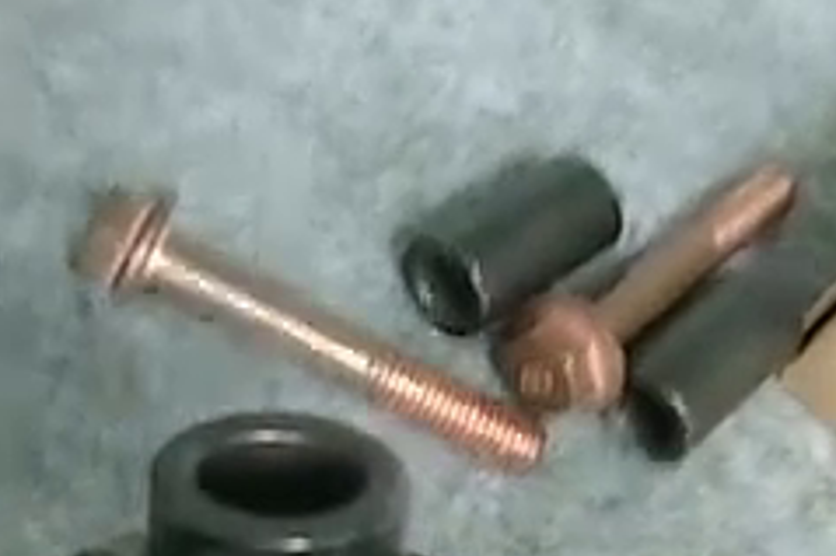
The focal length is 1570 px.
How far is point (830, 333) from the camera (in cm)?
25.3
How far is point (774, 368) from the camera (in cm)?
25.5
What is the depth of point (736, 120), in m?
0.30
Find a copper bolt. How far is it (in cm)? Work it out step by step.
Position in the image: (127, 250)
Endpoints: (87, 219), (542, 427)
Span in the image = √((542 − 87)² + (427 − 219)²) = 500 px
Real span ≈ 7.5 cm
Distance = focal length × real span ÷ span in the image = 1570 × 7.5 ÷ 500 = 23.6 cm
